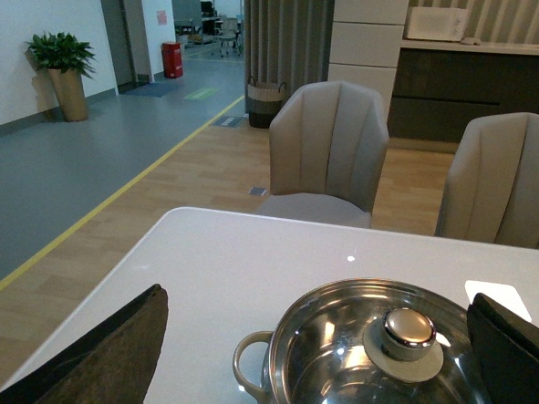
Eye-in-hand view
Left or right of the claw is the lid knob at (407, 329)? right
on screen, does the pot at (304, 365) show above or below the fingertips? below
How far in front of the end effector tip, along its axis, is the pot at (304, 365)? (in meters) 0.180
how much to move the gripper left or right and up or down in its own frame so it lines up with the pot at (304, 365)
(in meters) right by 0.014 / down by 0.251
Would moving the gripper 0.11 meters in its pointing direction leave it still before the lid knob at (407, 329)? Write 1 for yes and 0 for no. 1
